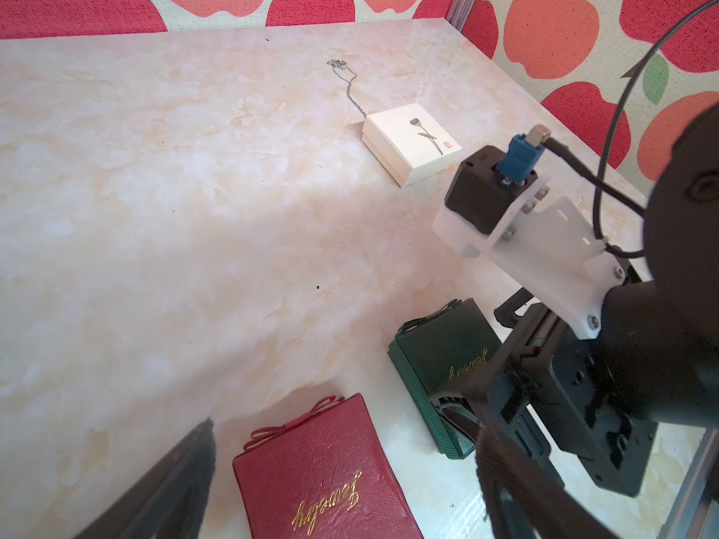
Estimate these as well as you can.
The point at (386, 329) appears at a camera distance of 271 millimetres.
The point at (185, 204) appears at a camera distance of 277 millimetres.
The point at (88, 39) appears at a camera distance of 347 millimetres.
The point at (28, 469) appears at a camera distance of 170 millimetres.
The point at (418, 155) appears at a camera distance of 346 millimetres.
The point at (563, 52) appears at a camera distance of 579 millimetres.
